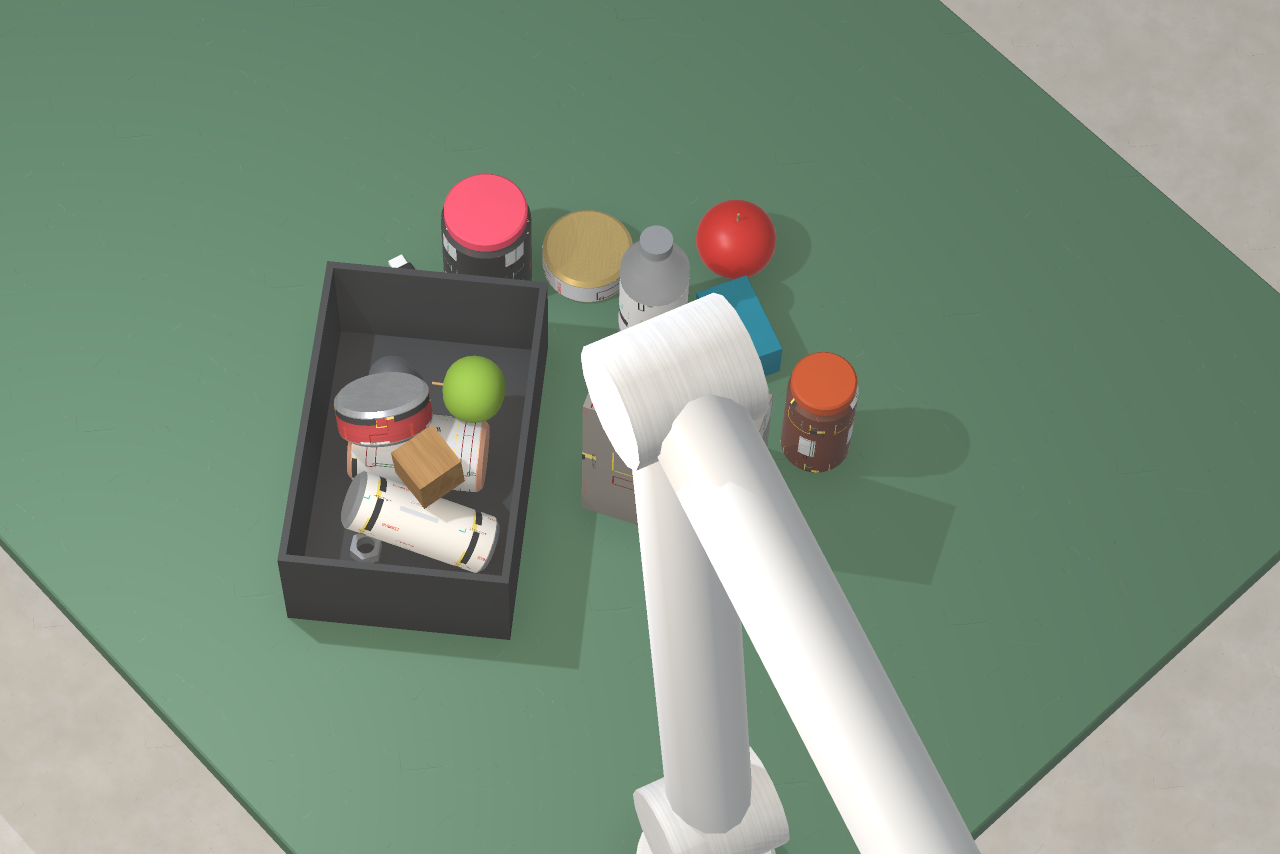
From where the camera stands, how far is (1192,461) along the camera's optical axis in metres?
3.04

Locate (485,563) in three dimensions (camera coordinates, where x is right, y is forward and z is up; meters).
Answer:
(-0.137, 2.940, -0.121)

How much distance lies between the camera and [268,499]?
3.01 m

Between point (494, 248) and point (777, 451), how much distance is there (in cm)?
32.0

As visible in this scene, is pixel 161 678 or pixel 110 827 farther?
pixel 110 827

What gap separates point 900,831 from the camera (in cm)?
212.6

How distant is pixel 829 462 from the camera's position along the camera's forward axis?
9.880 ft

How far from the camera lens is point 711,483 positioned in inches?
86.81

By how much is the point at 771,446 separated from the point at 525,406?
25.6cm

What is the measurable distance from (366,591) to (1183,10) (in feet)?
5.35

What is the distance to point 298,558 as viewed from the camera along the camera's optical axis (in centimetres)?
284.8

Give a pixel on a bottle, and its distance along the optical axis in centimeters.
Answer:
(652, 278), 297.3 centimeters

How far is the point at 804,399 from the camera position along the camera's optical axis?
2.92 meters

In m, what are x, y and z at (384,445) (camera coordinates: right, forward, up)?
(-0.225, 2.911, -0.016)

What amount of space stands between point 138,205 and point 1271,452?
1089 millimetres

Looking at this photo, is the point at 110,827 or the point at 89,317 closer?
the point at 89,317

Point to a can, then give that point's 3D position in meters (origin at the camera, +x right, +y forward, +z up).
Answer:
(418, 525), at (-0.195, 2.915, -0.087)

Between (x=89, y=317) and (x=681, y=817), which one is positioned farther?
(x=89, y=317)

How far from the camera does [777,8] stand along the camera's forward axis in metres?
3.27
